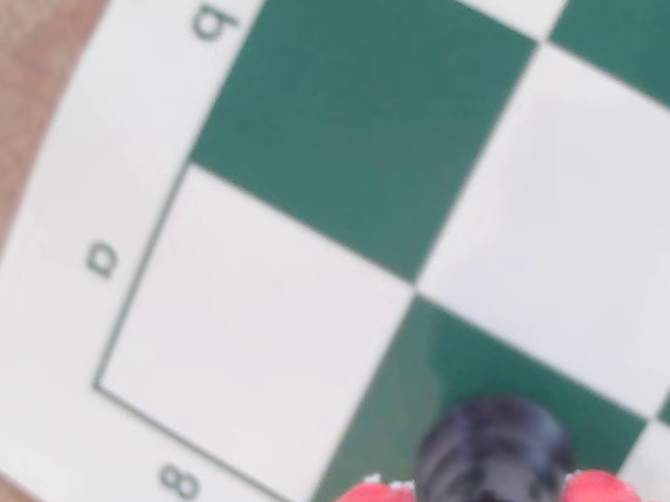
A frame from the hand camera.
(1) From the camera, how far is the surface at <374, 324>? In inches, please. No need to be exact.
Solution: I'd estimate 6 in.
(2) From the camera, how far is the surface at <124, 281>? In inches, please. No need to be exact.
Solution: I'd estimate 6 in.
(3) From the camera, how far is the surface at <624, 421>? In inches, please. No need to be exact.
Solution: I'd estimate 5 in.
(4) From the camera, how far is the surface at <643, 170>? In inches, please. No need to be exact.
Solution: I'd estimate 5 in.
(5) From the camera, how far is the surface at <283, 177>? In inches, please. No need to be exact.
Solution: I'd estimate 6 in.
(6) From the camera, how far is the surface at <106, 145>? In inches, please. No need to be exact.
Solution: I'd estimate 6 in.
